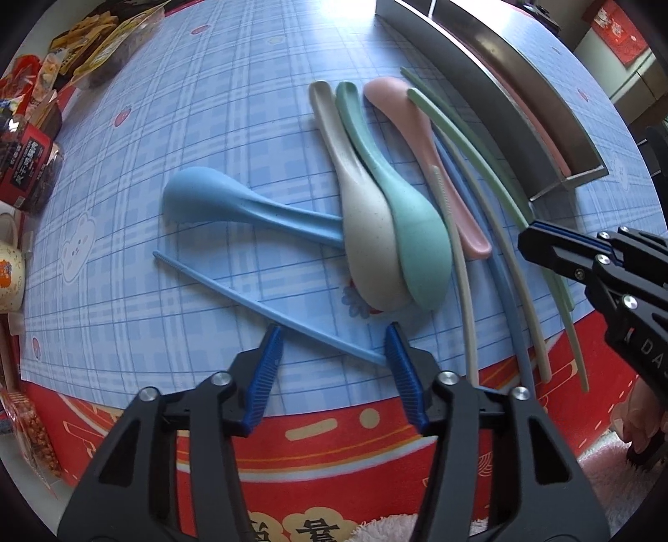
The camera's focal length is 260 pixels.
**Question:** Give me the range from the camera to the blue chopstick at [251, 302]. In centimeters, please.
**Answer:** 12.9 cm

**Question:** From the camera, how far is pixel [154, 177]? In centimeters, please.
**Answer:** 14.5 cm

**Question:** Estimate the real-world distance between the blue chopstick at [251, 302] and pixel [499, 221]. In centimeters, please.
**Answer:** 15.6 cm

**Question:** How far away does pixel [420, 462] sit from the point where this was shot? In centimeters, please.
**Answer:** 11.3 cm

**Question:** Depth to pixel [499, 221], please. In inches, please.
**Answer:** 5.4 in

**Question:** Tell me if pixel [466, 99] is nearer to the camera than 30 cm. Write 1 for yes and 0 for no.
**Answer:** 1

